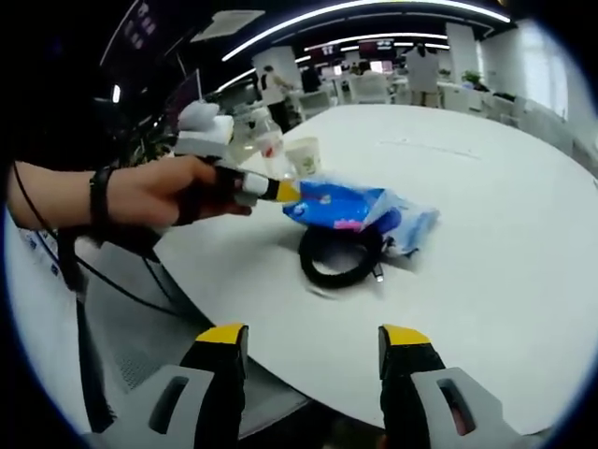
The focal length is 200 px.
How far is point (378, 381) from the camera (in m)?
0.144
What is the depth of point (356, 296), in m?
0.219
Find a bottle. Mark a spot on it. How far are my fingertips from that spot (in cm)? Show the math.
Where the fingertips would meet: at (324, 315), depth ≈ 12.8 cm
Bottle: at (268, 133), depth ≈ 38.4 cm
Ahead = object depth - fingertip depth = 38.4 - 12.8 = 25.6 cm
Right of the fingertips ≈ -9.6 cm
Down from the fingertips ≈ -27.3 cm
Straight-line distance = sqrt(ahead^2 + right^2 + down^2) = sqrt(25.6^2 + (-9.6)^2 + (-27.3)^2) = 38.6 cm
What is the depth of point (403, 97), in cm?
217.1
